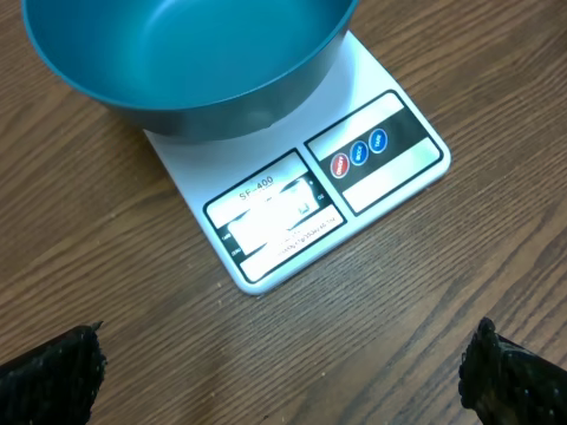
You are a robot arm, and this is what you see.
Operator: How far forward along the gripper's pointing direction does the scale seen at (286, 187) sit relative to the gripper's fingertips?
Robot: 144 millimetres
